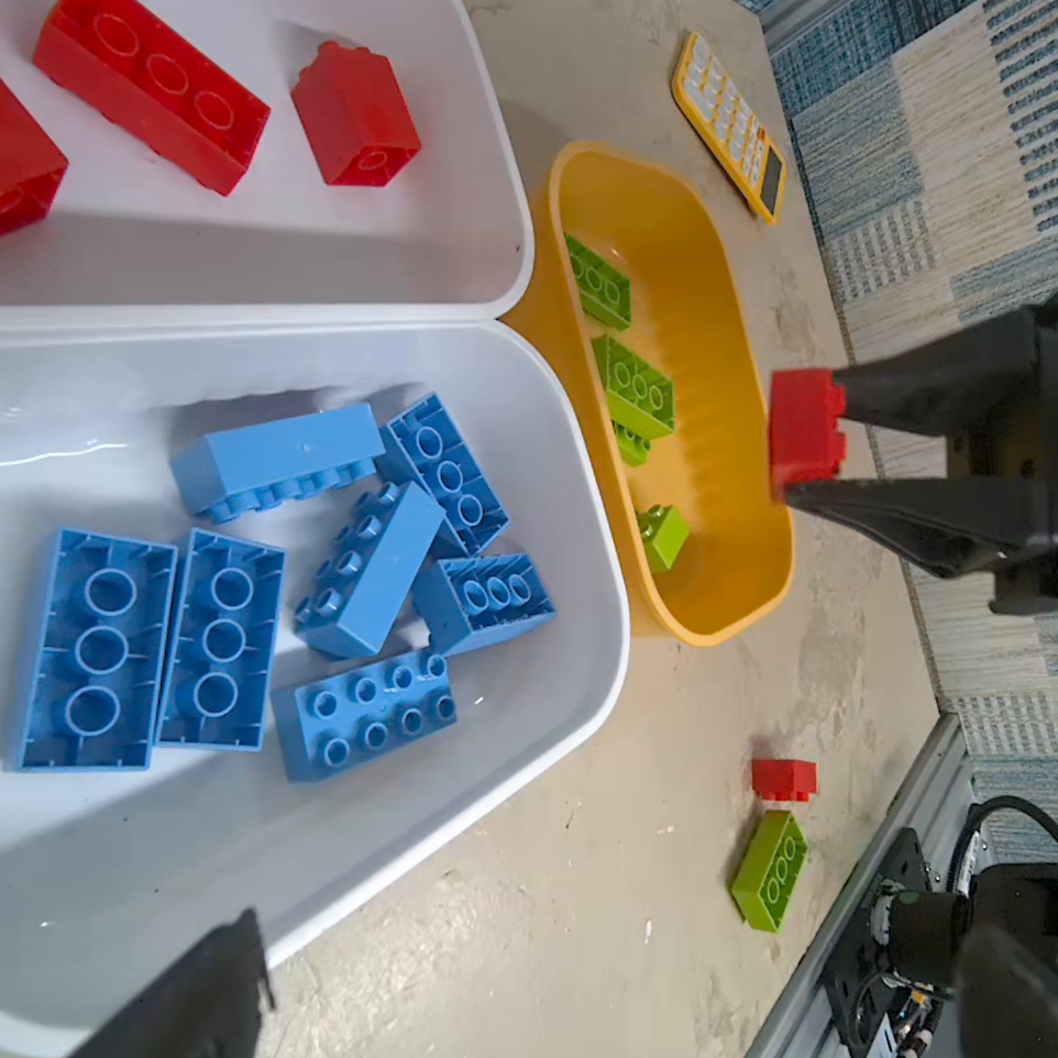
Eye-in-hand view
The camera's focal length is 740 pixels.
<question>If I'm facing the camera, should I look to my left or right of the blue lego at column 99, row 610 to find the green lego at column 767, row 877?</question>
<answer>left</answer>
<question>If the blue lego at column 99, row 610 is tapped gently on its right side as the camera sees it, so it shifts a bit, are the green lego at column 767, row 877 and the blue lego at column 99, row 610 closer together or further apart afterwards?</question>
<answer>further apart</answer>
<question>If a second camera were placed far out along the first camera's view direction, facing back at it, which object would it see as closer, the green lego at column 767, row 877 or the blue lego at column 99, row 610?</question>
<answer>the green lego</answer>
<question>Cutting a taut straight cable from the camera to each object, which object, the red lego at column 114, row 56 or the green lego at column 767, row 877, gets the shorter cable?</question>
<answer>the red lego</answer>
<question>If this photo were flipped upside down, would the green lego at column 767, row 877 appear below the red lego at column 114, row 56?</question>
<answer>no</answer>
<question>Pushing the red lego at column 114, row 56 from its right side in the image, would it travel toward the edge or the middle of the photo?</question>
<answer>the edge</answer>
